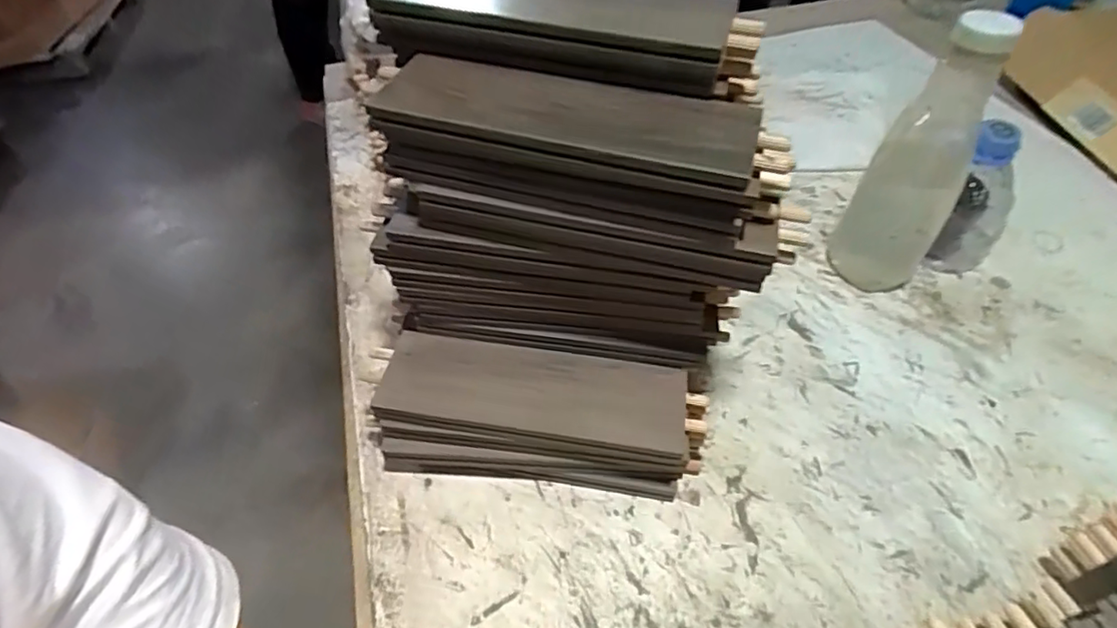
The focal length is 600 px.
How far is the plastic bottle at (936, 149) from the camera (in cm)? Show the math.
Opposite edges: (1006, 12), (855, 287)
Physical span ≈ 24.5 cm
Span in the image = √((1006 - 855)² + (287 - 12)²) = 314 px
Depth = focal length × physical span / span in the image = 600 × 24.5 / 314 = 46.8 cm
